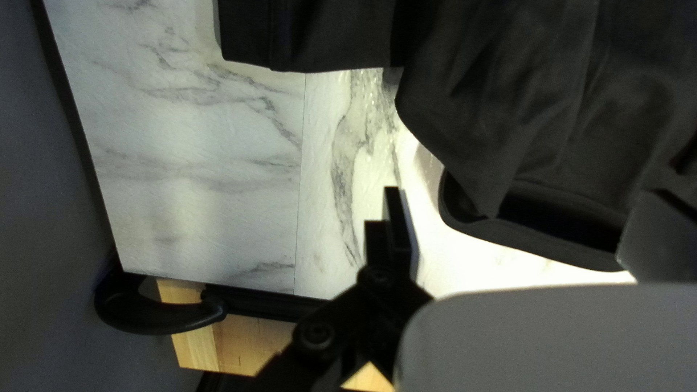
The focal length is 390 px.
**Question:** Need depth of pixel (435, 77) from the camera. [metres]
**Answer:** 0.202 m

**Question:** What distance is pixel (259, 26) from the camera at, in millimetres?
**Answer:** 218 mm

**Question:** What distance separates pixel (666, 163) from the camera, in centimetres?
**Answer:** 24.2 cm

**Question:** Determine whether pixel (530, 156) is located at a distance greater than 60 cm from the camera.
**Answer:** no

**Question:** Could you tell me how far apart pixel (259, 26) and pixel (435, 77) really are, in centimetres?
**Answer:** 10.2 cm

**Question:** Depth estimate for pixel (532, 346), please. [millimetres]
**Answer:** 66 mm

